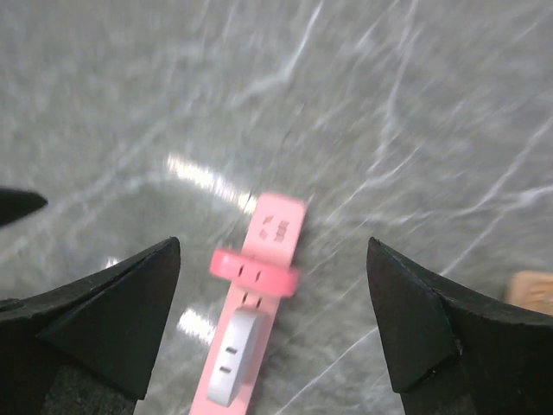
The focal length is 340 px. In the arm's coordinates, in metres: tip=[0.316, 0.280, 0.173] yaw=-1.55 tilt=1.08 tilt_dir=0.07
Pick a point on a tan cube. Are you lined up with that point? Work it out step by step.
Tan cube: at (530, 290)
Going straight down, the gripper lands at: (296, 262)
Offset right in the picture ≈ 0.179 m
Offset up in the picture ≈ -0.024 m
Picture right, in the arm's axes = (cos(yaw), sin(yaw)) = (cos(-1.55), sin(-1.55)) = (0.021, -1.000)
Picture up, in the arm's axes = (-sin(yaw), cos(yaw)) = (1.000, 0.021)
Move = offset right * picture right + offset up * picture up = 0.179 * (0.021, -1.000) + (-0.024) * (1.000, 0.021) = (-0.020, -0.180) m
Target = tip + move = (0.316, 0.280) + (-0.020, -0.180) = (0.296, 0.100) m
Length of the move = sqrt((-0.020)^2 + (-0.180)^2) = 0.181 m
Lined up (within 0.02 m)? 0.181 >= 0.02, so no
